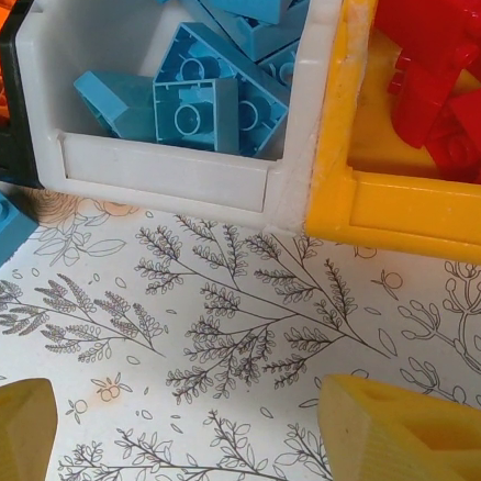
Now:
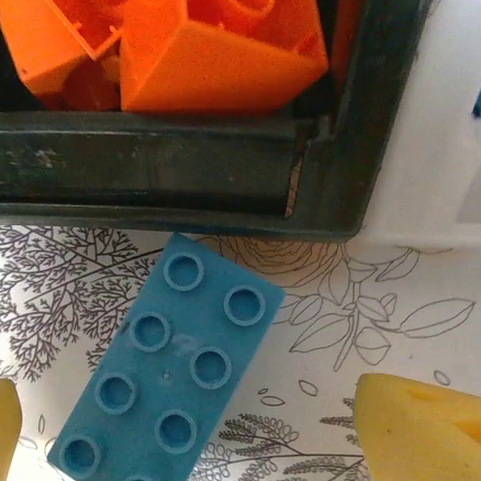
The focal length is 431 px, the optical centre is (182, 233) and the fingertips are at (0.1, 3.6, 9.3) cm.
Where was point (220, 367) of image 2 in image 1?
out of view
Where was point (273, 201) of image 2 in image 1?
[6, 163]
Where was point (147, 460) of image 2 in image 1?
out of view
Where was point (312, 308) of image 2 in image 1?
[51, 234]
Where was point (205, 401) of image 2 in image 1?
out of view
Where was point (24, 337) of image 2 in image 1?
out of view
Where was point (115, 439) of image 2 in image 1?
out of view
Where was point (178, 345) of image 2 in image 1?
out of view
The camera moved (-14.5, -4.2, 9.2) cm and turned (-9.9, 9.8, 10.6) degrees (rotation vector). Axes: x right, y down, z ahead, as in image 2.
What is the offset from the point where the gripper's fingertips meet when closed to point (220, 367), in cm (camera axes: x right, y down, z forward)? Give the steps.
Match in image 1: out of view, so can't triangulate
Estimated depth ≈ 9.9 cm
Right of the camera = (x − centre x) × depth / focal length = (220 − 182) × 9.9 / 431 = 0.9 cm
Down from the camera = (y − centre y) × depth / focal length = (367 − 233) × 9.9 / 431 = 3.1 cm
From the fingertips = (right, down, depth) − fingertips = (0.9, 3.1, 9.9) − (0.1, 3.6, 9.3) = (0.8, -0.5, 0.6) cm
Between the fingers? maybe
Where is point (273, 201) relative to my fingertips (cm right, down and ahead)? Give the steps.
Match in image 1: (6, 163)
Lens distortion: small
With the camera's turn undone = (6, 163) rotated by (9.9, -9.8, -10.6) degrees = (-116, 119)
Shift in x = -116 − 273 = -389 px
Pixels from centre = -116 − 182 = -298 px
Depth = (focal length × move right − pixels from centre × move ahead) / shift = (431 × (-14.5) − (-298) × 9.2) / (-389) = (-6249.5 − (-2741.6)) / (-389) = -3507.9 / (-389) = 9.0 cm
Right of the camera = (x − centre x) × depth / focal length = (273 − 182) × 9.0 / 431 = 1.9 cm
Down from the camera = (y − centre y) × depth / focal length = (201 − 233) × 9.0 / 431 = -0.7 cm
From the fingertips = (right, down, depth) − fingertips = (1.9, -0.7, 9.0) − (0.1, 3.6, 9.3) = (1.8, -4.3, -0.3) cm
Between the fingers? no
